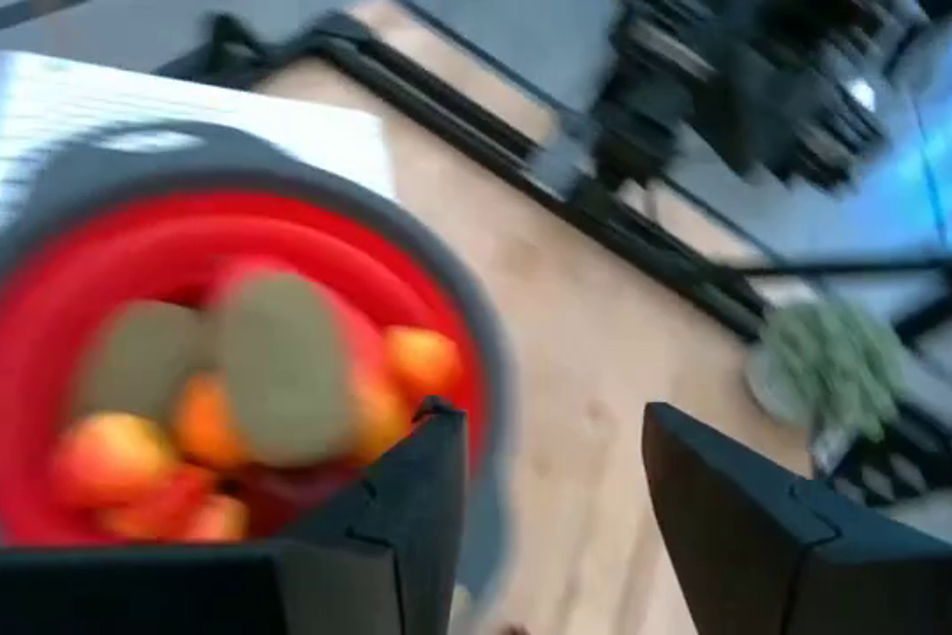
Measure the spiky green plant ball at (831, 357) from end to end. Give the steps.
Real span ≈ 12.8 cm
Opposite edges: (816, 424), (845, 302)
Span in the image = √((845 - 816)² + (424 - 302)²) = 125 px
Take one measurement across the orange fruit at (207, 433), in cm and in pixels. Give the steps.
Real span ≈ 3.8 cm
Opposite edges: (188, 382), (220, 468)
Span in the image = √((220 - 188)² + (468 - 382)²) = 92 px
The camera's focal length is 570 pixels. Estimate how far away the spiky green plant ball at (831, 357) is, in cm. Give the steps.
Depth = focal length · real span / span in the image = 570 · 12.8 / 125 = 58.4 cm
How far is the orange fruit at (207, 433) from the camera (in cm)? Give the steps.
Depth = focal length · real span / span in the image = 570 · 3.8 / 92 = 23.5 cm
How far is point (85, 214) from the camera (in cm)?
21.9
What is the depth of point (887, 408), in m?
0.551
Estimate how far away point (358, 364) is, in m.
0.249
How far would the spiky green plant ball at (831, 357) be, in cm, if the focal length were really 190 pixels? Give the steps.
Depth = focal length · real span / span in the image = 190 · 12.8 / 125 = 19.5 cm
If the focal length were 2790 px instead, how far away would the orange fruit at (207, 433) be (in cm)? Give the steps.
Depth = focal length · real span / span in the image = 2790 · 3.8 / 92 = 115.2 cm
